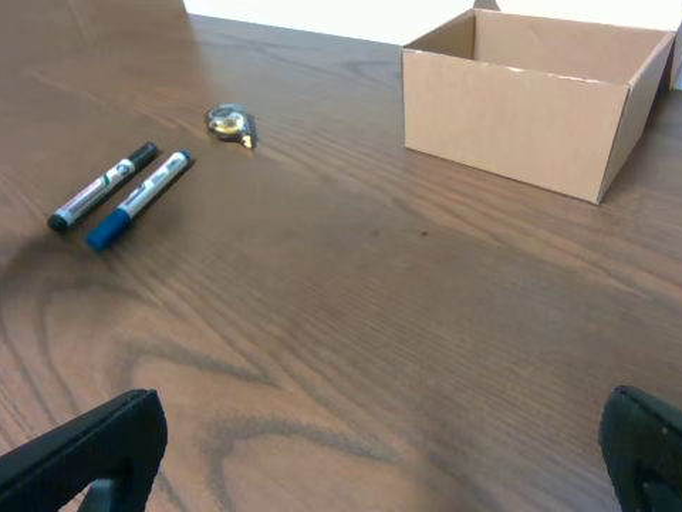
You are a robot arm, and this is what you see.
Pixel <650, 43> is how far from the camera?
Answer: roughly 374 millimeters
Pixel <509, 381> is how far from the camera?
Answer: roughly 255 millimeters
Pixel <191, 178> is how far from the camera?
Answer: roughly 465 millimeters
Pixel <603, 391> is how far from the camera?
Answer: roughly 242 millimeters
Pixel <76, 123> is how far from the camera?
Answer: roughly 603 millimeters
Pixel <117, 379> is how far from the camera?
Answer: roughly 297 millimeters
Check: pixel <2, 393> nearer than 200 millimeters to camera? (yes/no)
Answer: no
I want to know how far pixel <650, 43> is from pixel <76, 123>.
Answer: roughly 641 millimeters
